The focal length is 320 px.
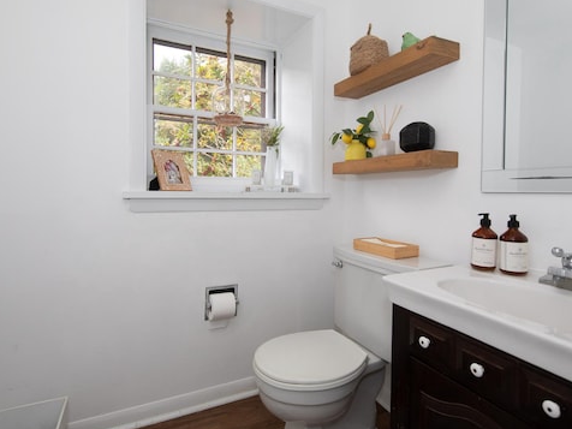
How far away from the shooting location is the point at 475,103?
128 cm

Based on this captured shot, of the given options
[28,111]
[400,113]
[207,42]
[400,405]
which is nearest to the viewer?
[400,405]

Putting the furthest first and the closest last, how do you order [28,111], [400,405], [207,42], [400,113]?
[207,42], [400,113], [28,111], [400,405]

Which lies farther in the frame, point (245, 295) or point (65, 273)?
point (245, 295)

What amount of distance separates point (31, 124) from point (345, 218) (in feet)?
5.31

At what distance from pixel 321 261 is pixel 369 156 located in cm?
67

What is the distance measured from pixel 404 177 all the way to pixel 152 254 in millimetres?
1279

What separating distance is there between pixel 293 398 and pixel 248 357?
0.69m

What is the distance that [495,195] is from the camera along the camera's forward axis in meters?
1.23

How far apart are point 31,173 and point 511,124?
1.87m

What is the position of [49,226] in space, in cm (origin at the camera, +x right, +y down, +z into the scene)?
(-98, 5, 135)

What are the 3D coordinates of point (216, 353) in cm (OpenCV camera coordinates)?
(-36, 72, 171)

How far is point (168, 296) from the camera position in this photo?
5.19ft

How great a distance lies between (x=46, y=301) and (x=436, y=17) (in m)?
2.09

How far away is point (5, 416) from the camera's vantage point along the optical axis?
1.31m

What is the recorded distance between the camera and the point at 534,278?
3.49 ft

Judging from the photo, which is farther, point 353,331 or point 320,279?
point 320,279

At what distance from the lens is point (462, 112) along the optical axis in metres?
1.33

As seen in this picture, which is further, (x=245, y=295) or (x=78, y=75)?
(x=245, y=295)

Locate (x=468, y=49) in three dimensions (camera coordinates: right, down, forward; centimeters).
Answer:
(74, -67, 128)

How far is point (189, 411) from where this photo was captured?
1.65m

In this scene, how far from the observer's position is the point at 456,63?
4.39ft

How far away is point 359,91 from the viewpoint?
5.82 ft
